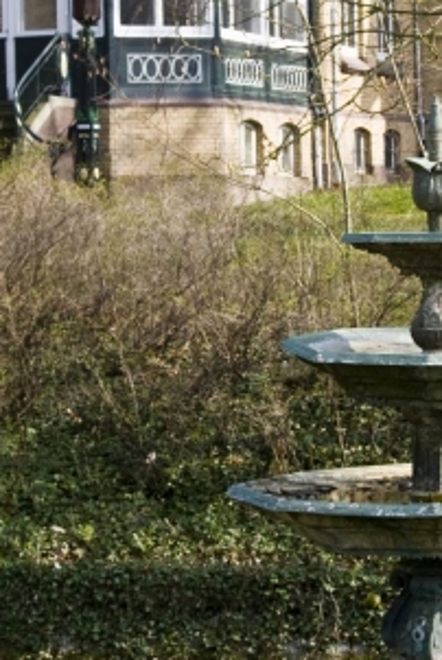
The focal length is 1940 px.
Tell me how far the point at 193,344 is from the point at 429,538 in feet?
24.7

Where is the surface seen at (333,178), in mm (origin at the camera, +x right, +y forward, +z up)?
(1647, 28303, 2222)

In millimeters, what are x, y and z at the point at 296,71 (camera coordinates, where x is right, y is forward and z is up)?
(1171, 30007, 4028)

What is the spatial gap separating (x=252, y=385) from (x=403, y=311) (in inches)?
47.6

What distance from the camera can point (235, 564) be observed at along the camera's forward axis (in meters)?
11.6

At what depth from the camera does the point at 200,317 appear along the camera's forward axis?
1387cm

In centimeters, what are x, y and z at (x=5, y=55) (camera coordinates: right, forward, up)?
(-328, 2942, 417)

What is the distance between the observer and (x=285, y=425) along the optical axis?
1333cm

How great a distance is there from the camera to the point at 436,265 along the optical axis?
6.78m

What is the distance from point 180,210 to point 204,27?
44.2ft

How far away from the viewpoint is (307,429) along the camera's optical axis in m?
13.6

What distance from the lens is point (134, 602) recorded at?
37.8 feet

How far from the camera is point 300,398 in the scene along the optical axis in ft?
45.4

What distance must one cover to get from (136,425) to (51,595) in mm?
2357

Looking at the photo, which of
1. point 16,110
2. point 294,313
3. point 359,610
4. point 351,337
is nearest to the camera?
point 351,337

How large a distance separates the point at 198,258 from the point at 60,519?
2.37 metres

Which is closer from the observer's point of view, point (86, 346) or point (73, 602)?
point (73, 602)

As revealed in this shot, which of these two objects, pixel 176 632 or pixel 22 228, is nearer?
pixel 176 632

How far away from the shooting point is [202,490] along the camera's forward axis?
13304mm

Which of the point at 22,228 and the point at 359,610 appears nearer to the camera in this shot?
the point at 359,610

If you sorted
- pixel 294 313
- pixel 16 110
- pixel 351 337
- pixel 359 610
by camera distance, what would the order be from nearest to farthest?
pixel 351 337 → pixel 359 610 → pixel 294 313 → pixel 16 110

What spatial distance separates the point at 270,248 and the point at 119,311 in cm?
123

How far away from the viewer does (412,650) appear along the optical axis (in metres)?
6.79
